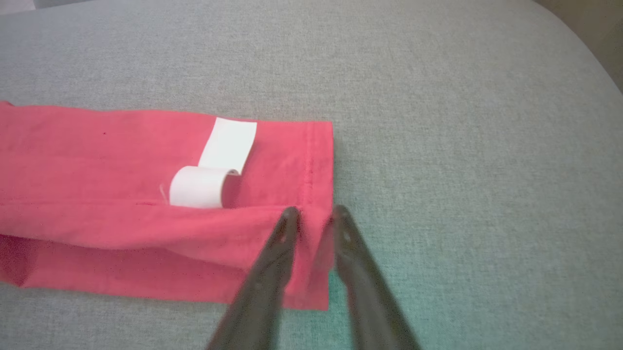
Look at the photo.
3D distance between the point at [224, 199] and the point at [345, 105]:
11.8 cm.
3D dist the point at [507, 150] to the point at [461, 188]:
5.2 cm.
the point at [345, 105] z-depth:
18.5 cm.
